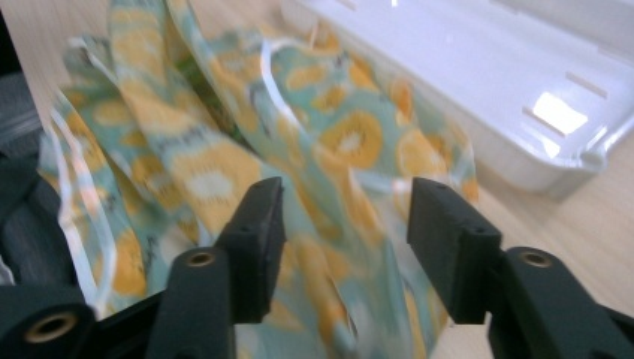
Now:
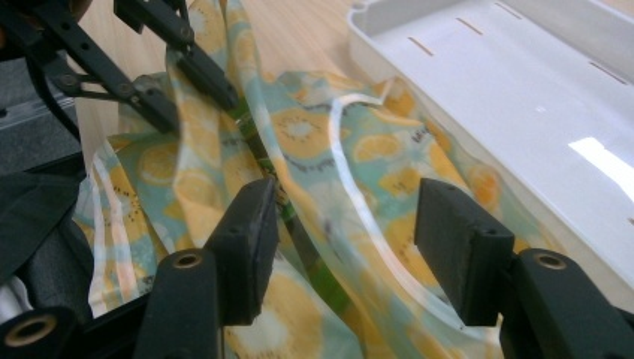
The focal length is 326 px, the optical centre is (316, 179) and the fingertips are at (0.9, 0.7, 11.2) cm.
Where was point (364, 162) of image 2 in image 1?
[296, 90]
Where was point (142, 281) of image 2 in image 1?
[105, 200]
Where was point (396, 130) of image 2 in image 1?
[321, 60]
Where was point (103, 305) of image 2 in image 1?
[74, 229]
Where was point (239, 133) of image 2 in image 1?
[186, 80]
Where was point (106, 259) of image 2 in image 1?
[72, 192]
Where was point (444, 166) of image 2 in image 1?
[362, 81]
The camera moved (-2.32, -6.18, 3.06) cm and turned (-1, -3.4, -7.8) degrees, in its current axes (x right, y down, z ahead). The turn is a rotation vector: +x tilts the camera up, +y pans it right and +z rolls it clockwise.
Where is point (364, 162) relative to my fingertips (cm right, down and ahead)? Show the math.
In image 1: (296, 90)
Lens distortion: small
Without the rotation = (296, 90) rotated by (1, 3.4, 7.8) degrees = (328, 83)
Parallax in y = 83 - 162 = -79 px
Pixels from centre = 83 - 179 = -96 px
Depth = (focal length * move down - pixels from centre * move ahead) / parallax = (326 * (-6.18) - (-96) * 3.06) / (-79) = (-2014.68 - (-293.76)) / (-79) = -1720.92 / (-79) = 21.8 cm
Right of the camera = (x - centre x) * depth / focal length = (364 - 316) * 21.8 / 326 = 3.2 cm
Down from the camera = (y - centre y) * depth / focal length = (162 - 179) * 21.8 / 326 = -1.1 cm
From the fingertips = (right, down, depth) - fingertips = (3.2, -1.1, 21.8) - (0.9, 0.7, 11.2) = (2.3, -1.8, 10.6) cm
Between the fingers? no
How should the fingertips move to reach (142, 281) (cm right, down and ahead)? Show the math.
In image 1: (105, 200)
Lens distortion: small
Without the rotation = (105, 200) rotated by (1, 3.4, 7.8) degrees = (131, 167)
Parallax in y = 167 - 281 = -114 px
Pixels from centre = 167 - 179 = -12 px
Depth = (focal length * move down - pixels from centre * move ahead) / parallax = (326 * (-6.18) - (-12) * 3.06) / (-114) = (-2014.68 - (-36.72)) / (-114) = -1977.96 / (-114) = 17.4 cm
Right of the camera = (x - centre x) * depth / focal length = (142 - 316) * 17.4 / 326 = -9.3 cm
Down from the camera = (y - centre y) * depth / focal length = (281 - 179) * 17.4 / 326 = 5.4 cm
From the fingertips = (right, down, depth) - fingertips = (-9.3, 5.4, 17.4) - (0.9, 0.7, 11.2) = (-10.2, 4.7, 6.2) cm
Between the fingers? no
